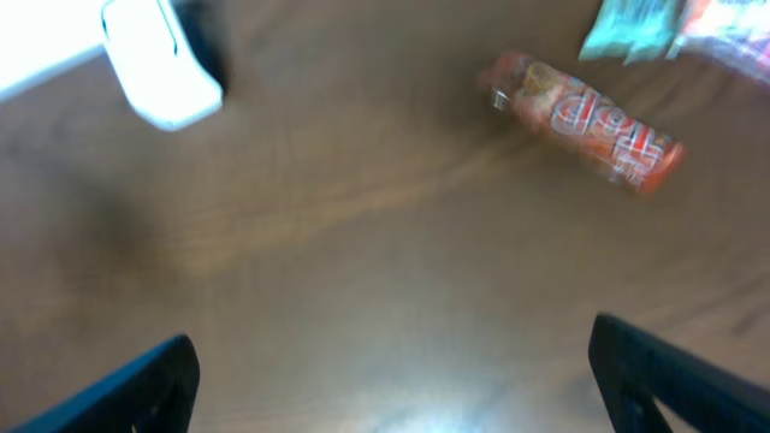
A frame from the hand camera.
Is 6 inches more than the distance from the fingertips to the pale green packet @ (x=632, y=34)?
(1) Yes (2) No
2
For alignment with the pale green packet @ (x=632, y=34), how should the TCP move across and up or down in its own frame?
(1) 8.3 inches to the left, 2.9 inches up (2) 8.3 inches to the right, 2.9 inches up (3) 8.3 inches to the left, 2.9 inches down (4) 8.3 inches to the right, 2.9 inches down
2
